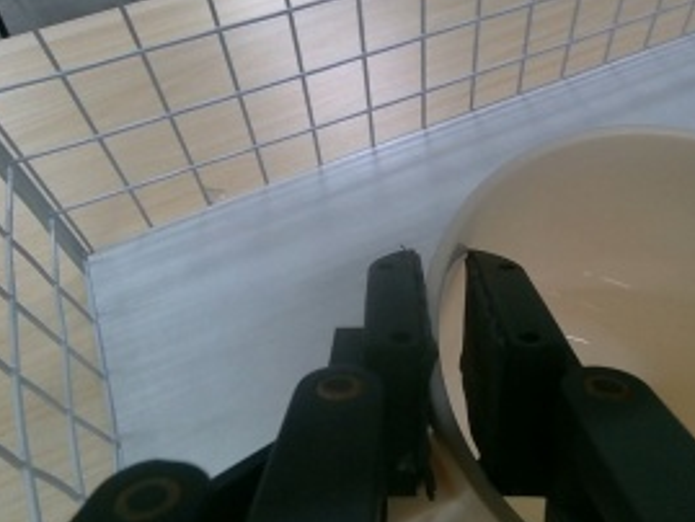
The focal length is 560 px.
the rack @ [228, 303] distance from lens: 21 cm.
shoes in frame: No.
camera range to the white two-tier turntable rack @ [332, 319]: Not found.
